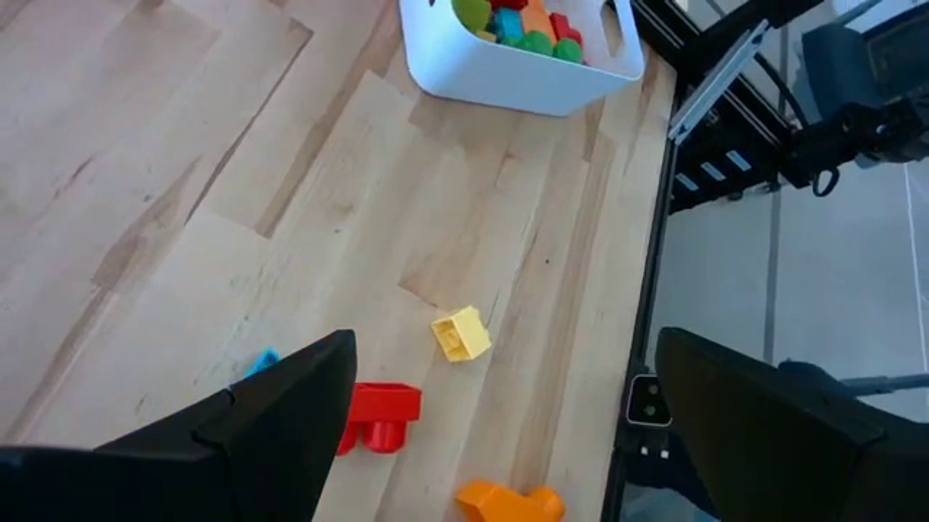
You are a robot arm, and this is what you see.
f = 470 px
<question>Point to a red brick, then give the depth in centimetres.</question>
<answer>(381, 413), 27 centimeters</answer>
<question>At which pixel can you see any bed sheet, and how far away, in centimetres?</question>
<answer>I don't see any bed sheet in this image.</answer>
